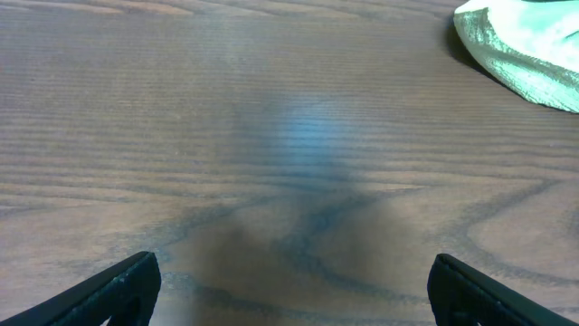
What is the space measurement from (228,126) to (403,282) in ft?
0.525

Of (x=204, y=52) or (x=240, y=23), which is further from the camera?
(x=240, y=23)

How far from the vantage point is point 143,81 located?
232 millimetres

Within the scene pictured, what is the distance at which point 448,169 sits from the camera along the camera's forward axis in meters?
0.221

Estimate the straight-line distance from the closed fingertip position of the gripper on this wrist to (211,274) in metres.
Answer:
0.098

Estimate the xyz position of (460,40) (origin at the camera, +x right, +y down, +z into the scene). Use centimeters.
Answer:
(16.7, -12.2, 28.9)

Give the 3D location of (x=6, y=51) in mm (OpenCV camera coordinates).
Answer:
(-228, -89, 233)

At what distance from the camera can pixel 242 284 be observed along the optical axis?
17.3 centimetres

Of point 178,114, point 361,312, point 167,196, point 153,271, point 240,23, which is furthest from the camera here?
point 240,23

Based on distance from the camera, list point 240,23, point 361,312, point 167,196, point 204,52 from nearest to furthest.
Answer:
point 361,312 → point 167,196 → point 204,52 → point 240,23

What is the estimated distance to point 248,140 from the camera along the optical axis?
0.217 metres

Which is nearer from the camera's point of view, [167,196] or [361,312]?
[361,312]

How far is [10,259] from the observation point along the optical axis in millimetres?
168

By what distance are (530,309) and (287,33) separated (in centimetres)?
26.4

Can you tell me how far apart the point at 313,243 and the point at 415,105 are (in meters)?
0.146

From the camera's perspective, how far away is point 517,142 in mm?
238

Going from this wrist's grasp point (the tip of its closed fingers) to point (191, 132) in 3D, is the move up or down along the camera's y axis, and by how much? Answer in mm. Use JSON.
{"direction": "up", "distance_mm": 56}

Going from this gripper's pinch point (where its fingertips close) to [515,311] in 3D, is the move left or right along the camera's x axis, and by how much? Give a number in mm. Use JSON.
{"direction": "right", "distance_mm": 47}

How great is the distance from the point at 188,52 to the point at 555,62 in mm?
320

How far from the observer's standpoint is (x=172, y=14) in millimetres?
268

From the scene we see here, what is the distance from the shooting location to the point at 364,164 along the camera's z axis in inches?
8.52

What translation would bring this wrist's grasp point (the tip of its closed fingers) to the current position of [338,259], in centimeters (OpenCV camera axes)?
(3.0, 2.7, 9.0)

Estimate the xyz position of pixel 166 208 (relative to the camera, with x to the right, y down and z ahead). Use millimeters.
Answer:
(-82, 29, 189)

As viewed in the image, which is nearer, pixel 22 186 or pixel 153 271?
pixel 153 271

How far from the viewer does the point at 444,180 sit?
0.216 metres

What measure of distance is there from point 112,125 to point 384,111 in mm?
209

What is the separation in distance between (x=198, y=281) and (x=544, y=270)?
8.79 inches
